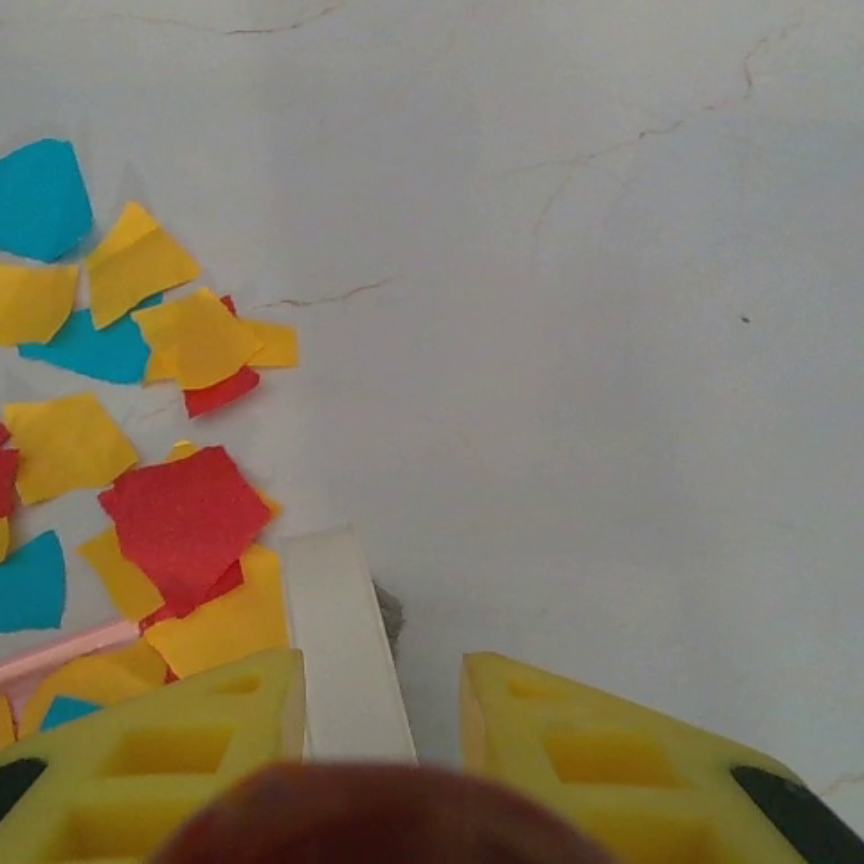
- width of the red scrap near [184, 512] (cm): 5.2
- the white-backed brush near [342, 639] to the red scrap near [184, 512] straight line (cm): 12.7
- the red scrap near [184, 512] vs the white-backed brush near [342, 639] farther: red scrap
